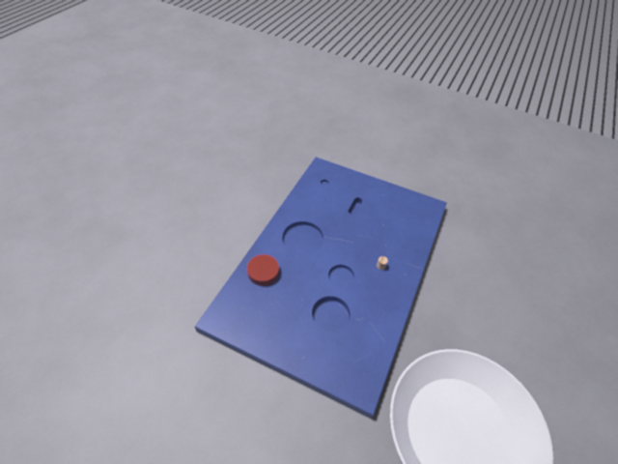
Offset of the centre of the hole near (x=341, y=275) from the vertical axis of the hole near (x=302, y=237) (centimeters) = 5.0
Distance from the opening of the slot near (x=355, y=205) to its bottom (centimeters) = 0.7
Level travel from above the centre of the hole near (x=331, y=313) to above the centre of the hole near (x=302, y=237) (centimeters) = 7.6
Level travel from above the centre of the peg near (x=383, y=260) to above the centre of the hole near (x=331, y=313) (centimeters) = 6.2
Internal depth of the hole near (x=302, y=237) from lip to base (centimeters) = 0.5
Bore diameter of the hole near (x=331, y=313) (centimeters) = 2.9
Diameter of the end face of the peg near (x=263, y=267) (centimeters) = 2.5
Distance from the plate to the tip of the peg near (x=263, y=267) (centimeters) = 0.8
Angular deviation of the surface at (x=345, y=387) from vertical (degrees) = 90
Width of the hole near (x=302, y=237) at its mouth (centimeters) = 3.6
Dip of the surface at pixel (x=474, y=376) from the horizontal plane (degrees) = 48
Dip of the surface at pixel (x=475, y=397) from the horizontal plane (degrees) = 0
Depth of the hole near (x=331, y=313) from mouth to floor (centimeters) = 0.7
